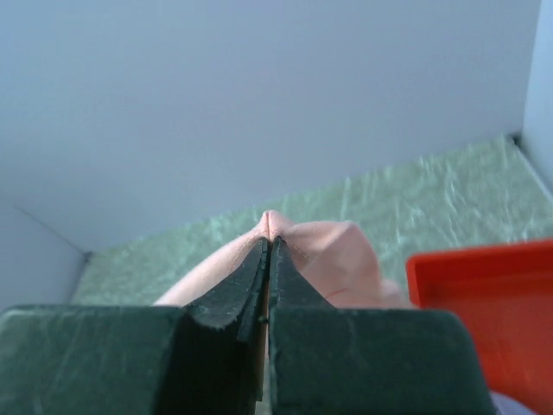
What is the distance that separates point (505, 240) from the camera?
56.3cm

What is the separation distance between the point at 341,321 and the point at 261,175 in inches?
29.76

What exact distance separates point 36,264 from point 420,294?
37.12 inches

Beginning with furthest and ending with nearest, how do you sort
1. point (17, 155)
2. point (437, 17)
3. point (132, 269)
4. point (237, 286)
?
1. point (132, 269)
2. point (17, 155)
3. point (437, 17)
4. point (237, 286)

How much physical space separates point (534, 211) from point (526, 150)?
0.587 feet

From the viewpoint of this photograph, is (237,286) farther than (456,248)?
No

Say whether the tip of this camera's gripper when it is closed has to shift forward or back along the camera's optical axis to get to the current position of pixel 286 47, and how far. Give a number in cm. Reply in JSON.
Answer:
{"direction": "forward", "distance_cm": 41.2}

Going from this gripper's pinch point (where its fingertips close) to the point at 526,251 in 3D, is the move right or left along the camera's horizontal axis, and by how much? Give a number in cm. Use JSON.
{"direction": "right", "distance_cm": 34.5}

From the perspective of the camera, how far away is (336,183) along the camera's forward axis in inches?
31.05

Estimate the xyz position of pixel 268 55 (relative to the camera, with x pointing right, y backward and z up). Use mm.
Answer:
(-25, -570, 253)

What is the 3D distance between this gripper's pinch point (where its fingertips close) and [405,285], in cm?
49.7

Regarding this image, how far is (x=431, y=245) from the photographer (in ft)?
1.992

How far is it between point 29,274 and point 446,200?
39.79 inches

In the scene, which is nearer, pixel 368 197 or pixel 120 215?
pixel 368 197

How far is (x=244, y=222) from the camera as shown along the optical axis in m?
0.828

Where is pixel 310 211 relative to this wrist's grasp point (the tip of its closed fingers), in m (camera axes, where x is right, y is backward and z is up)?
(0.067, -0.618, 0.006)

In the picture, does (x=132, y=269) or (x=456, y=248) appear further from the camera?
(x=132, y=269)

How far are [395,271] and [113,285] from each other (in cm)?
70.3

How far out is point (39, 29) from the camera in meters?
0.540

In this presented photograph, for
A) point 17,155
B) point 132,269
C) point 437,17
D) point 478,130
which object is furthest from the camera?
point 132,269

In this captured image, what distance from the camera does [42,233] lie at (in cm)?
92.8

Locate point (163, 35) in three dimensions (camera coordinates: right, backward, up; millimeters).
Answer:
(-194, -545, 275)

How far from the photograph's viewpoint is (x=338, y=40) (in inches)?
21.68

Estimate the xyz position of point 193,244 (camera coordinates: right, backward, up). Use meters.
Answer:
(-0.227, -0.854, -0.096)

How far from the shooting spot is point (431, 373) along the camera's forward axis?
0.098 ft

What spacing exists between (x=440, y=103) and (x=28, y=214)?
102.9 centimetres

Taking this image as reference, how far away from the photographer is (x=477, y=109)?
648 millimetres
